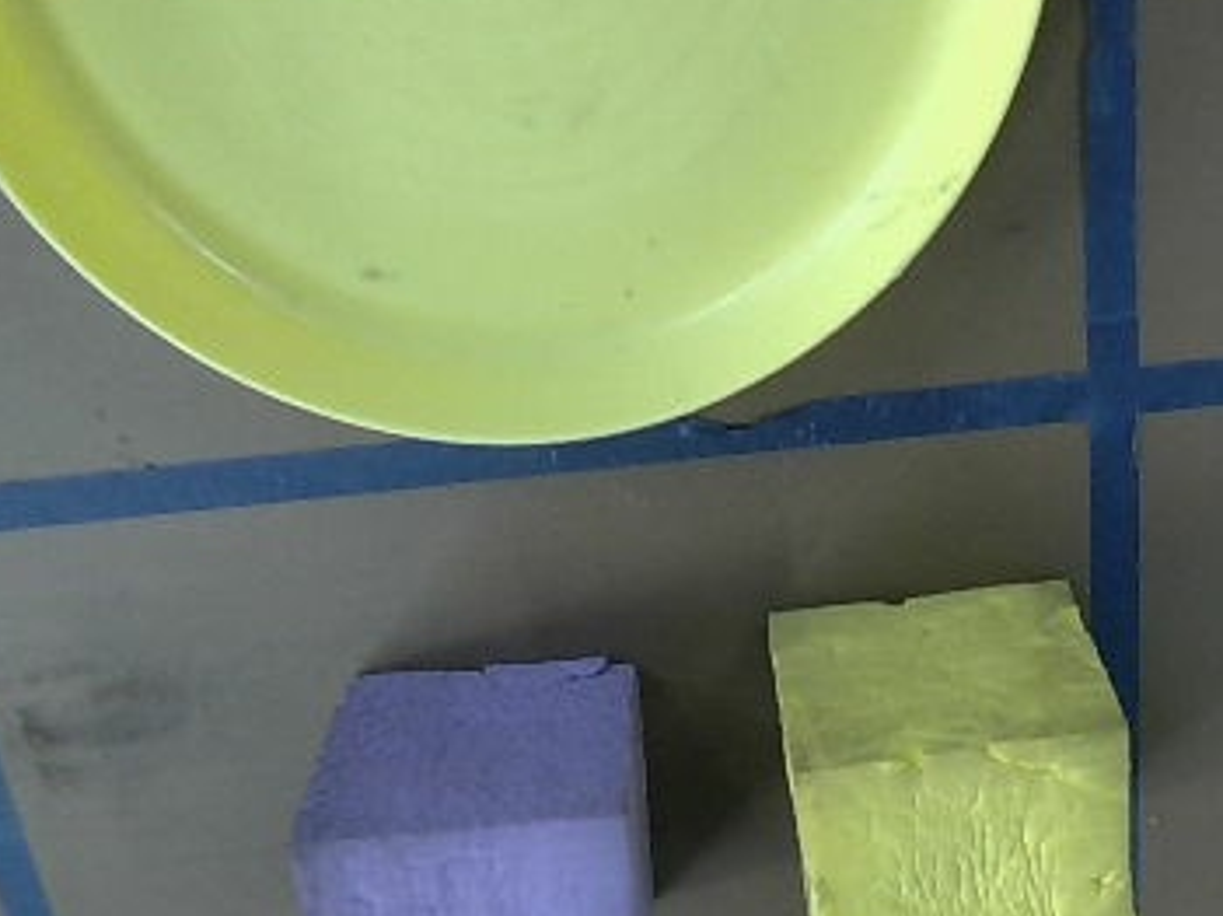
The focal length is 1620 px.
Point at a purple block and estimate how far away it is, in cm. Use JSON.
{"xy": [473, 823], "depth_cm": 28.1}
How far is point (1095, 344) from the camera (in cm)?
30.9
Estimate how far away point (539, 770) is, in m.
0.30
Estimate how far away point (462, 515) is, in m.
0.32
